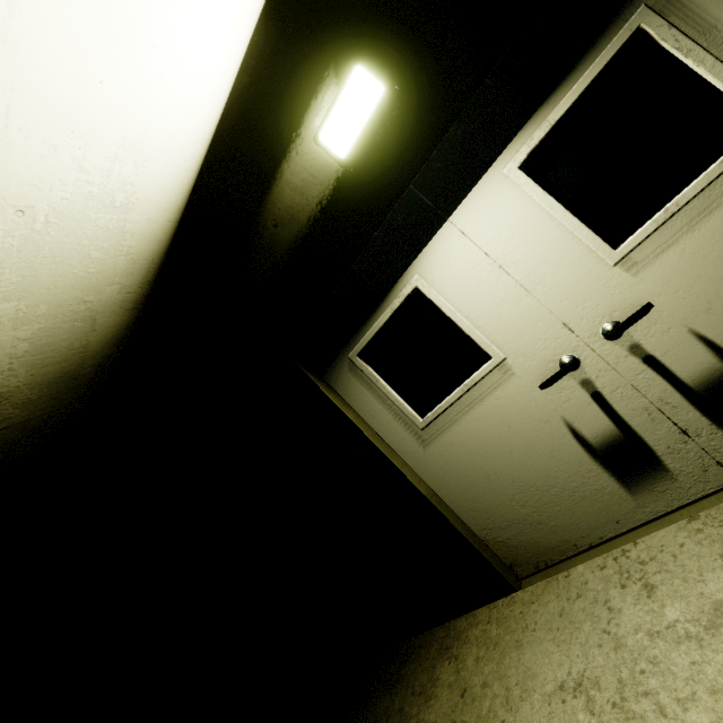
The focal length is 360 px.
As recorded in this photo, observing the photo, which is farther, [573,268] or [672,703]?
[573,268]

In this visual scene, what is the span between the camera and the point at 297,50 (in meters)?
2.17

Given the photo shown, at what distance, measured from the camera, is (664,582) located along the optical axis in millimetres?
1840

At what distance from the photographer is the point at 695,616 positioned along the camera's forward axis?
162 centimetres

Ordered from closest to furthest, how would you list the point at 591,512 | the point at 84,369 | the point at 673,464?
the point at 673,464
the point at 591,512
the point at 84,369

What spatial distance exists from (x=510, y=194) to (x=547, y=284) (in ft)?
1.79

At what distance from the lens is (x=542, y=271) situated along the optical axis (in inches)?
81.6

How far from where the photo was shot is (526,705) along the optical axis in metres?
1.90

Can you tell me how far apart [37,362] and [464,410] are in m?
2.94

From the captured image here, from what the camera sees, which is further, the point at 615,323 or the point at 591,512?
the point at 591,512

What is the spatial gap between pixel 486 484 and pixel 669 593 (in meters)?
1.06

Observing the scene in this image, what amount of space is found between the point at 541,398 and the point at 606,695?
144cm

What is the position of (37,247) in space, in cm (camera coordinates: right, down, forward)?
(-169, -59, 189)

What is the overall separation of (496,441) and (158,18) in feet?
9.37

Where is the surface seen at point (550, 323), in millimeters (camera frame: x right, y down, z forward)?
(1116, -223, 2133)

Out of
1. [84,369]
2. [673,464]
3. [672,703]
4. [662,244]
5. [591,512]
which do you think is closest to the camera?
[672,703]

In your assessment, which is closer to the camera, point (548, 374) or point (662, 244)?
point (662, 244)

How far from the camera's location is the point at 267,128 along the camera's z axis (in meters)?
2.43

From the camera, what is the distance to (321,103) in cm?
221

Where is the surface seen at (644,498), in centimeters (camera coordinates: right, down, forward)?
(171, 83, 219)

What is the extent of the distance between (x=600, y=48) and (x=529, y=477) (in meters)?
2.39

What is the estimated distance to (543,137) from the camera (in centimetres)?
188

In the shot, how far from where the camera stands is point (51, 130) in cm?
156
